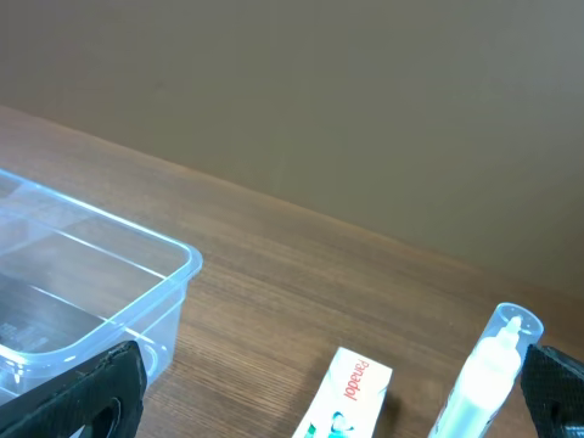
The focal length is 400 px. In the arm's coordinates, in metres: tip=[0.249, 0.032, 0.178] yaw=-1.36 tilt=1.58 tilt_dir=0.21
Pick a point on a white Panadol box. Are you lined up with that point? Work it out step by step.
White Panadol box: at (351, 392)
Where the gripper would land, going straight down: below the image
Gap right in the image ~ 0.050 m
Gap up in the image ~ 0.150 m
Image right, in the arm's axes = (cos(yaw), sin(yaw)) = (cos(-1.36), sin(-1.36)) = (0.209, -0.978)
Image up, in the arm's axes = (-sin(yaw), cos(yaw)) = (0.978, 0.209)
Move = gap right * image right + gap up * image up = 0.050 * (0.209, -0.978) + 0.150 * (0.978, 0.209) = (0.157, -0.018) m
New position = tip + move = (0.249, 0.032) + (0.157, -0.018) = (0.406, 0.014) m
Distance to move = sqrt(0.157**2 + (-0.018)**2) = 0.158 m
Lined up (within 0.02 m)? 0.158 >= 0.02, so no
